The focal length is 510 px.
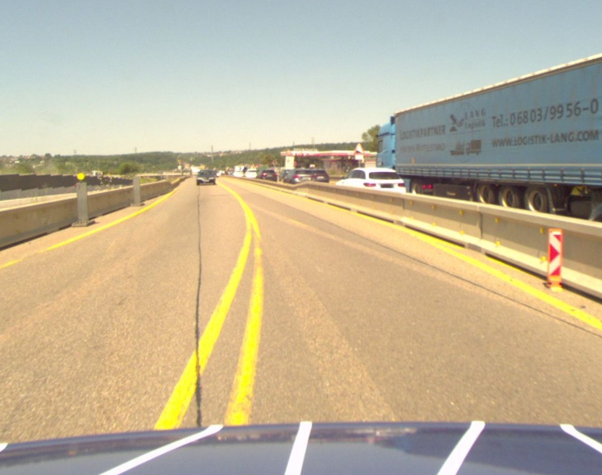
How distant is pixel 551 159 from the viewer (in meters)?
12.7

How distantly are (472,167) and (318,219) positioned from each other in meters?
5.79

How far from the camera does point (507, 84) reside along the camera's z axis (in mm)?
14322

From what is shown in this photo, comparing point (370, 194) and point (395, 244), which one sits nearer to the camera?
point (395, 244)

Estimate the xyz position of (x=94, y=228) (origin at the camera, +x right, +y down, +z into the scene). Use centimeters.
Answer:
(-587, -31, 1473)

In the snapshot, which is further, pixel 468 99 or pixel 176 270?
pixel 468 99

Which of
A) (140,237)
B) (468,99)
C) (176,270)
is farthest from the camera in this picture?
(468,99)

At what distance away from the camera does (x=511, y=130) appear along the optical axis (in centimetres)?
1435

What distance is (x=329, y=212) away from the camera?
16.8 m

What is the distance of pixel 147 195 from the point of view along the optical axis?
25341 mm

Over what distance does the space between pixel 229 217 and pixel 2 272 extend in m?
7.91

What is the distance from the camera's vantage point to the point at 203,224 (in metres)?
14.5

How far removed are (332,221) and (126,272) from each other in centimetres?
700

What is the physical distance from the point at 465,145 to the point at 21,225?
43.7 feet

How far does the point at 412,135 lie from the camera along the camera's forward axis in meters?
21.6

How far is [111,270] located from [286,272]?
115 inches

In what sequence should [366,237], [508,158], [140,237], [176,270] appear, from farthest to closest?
[508,158]
[140,237]
[366,237]
[176,270]

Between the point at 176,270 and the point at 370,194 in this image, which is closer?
the point at 176,270

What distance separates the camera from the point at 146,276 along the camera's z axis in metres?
8.08

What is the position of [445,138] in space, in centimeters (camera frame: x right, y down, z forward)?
(539, -371, 1852)

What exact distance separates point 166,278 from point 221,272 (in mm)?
852

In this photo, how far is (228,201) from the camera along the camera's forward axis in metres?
23.4

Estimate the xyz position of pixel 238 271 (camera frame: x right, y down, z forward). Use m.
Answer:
(-0.97, 0.50, 8.12)
